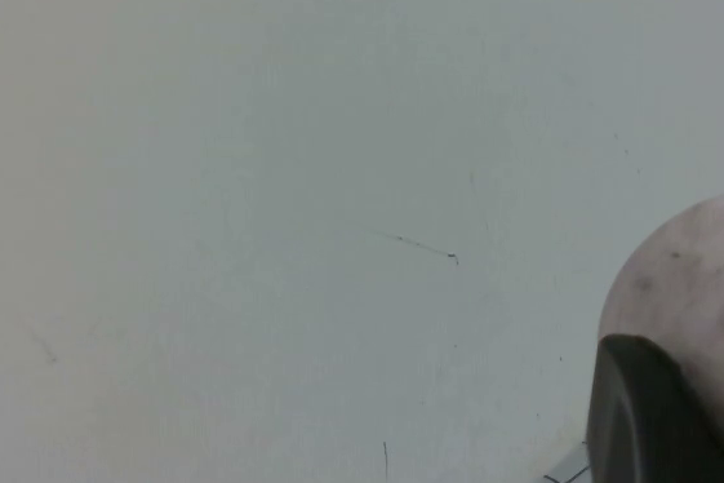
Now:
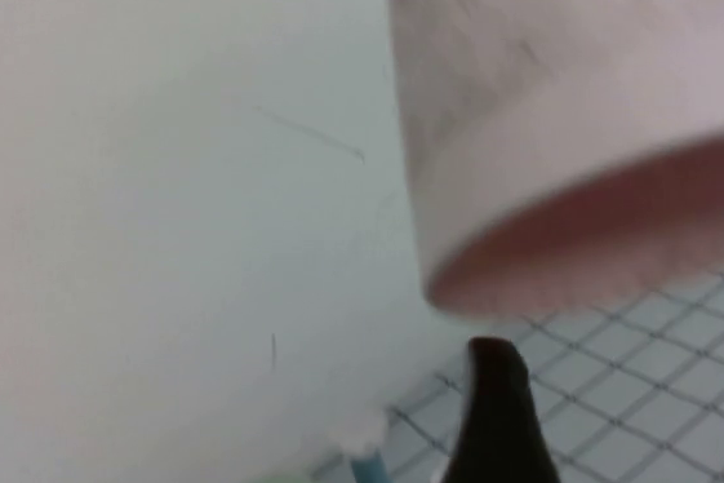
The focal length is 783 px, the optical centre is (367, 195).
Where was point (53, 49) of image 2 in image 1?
[179, 205]
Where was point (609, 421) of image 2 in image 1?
out of view
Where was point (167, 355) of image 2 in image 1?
[286, 478]
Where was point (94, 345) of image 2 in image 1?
[221, 471]
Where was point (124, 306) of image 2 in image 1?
[246, 433]
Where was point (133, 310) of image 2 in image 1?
[254, 436]
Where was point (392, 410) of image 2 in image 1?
out of view
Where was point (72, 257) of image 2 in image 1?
[199, 389]
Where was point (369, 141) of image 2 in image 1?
[463, 259]
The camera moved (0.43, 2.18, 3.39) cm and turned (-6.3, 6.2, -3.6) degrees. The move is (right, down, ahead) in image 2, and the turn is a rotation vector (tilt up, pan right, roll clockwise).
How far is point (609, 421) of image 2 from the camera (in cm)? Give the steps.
Same point in image 1: out of view, so can't triangulate
Estimated depth ≈ 55.9 cm
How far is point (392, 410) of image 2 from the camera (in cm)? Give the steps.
Same point in image 1: out of view, so can't triangulate
Estimated depth ≈ 61.5 cm
